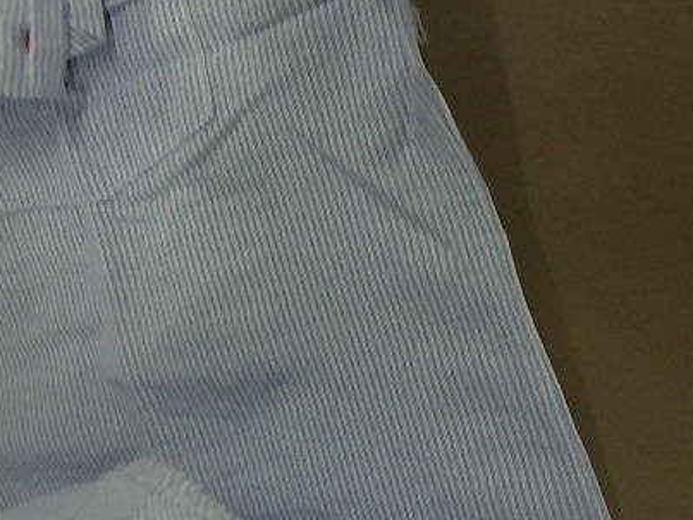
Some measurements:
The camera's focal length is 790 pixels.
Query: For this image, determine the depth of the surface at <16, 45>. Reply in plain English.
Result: The scene depth at the surface at <16, 45> is 29.5 centimetres.
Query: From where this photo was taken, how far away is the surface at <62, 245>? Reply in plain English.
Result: The surface at <62, 245> has a depth from the camera of 30.1 centimetres.
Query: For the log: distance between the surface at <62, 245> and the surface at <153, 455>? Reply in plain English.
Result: The surface at <62, 245> and the surface at <153, 455> sit about 8.5 centimetres from each other.
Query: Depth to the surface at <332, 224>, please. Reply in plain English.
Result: The z-distance from the camera to the surface at <332, 224> is 26.4 centimetres.
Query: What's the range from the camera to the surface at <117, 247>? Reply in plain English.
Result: In camera coordinates, the surface at <117, 247> has a depth of 29.3 centimetres.
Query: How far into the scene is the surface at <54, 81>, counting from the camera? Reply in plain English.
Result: The image puts the surface at <54, 81> at a depth of 29.2 centimetres.
